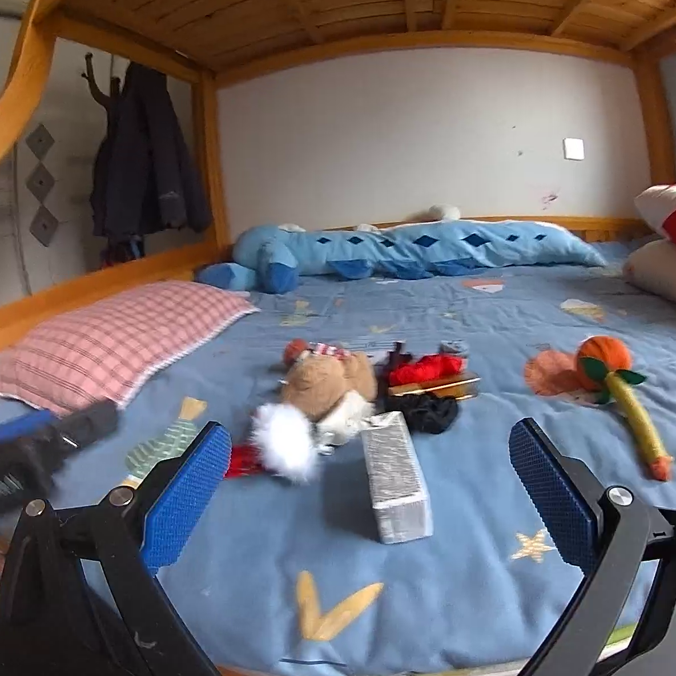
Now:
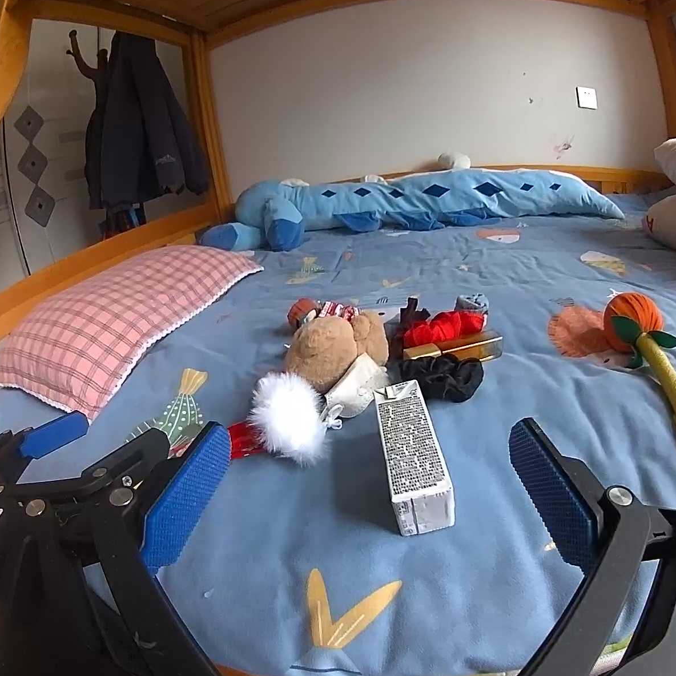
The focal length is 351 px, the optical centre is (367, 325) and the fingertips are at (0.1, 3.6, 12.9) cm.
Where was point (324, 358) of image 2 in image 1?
[317, 391]
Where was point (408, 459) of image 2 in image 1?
[390, 474]
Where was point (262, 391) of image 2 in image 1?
[261, 416]
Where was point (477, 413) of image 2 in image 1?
[452, 443]
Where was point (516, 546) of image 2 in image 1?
[486, 553]
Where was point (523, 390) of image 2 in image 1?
[495, 423]
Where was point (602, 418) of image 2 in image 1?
[568, 447]
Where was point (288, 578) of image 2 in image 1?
[280, 579]
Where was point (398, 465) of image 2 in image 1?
[381, 479]
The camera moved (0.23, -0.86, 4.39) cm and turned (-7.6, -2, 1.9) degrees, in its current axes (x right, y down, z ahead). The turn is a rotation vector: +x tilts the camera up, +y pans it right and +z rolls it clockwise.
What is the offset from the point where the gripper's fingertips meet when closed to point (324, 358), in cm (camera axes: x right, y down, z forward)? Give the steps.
Match in image 1: (317, 391)
Lens distortion: too large to triangulate
Depth ≈ 33.5 cm
Right of the camera = (x - centre x) * depth / focal length = (324 - 367) * 33.5 / 351 = -4.1 cm
Down from the camera = (y - centre y) * depth / focal length = (358 - 325) * 33.5 / 351 = 3.1 cm
Offset = (right, down, depth) - fingertips = (-4.1, 3.1, 33.5) - (0.1, 3.6, 12.9) = (-4.2, -0.5, 20.6) cm
Would the fingertips close on that exact spot? no
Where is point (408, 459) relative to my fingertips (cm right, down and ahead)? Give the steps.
Match in image 1: (390, 474)
Lens distortion: too large to triangulate
Depth ≈ 21.3 cm
Right of the camera ≈ 2.6 cm
Down from the camera ≈ 8.6 cm
Offset = (right, down, depth) - fingertips = (2.6, 8.6, 21.3) - (0.1, 3.6, 12.9) = (2.5, 5.0, 8.4) cm
Would the fingertips close on that exact spot? no
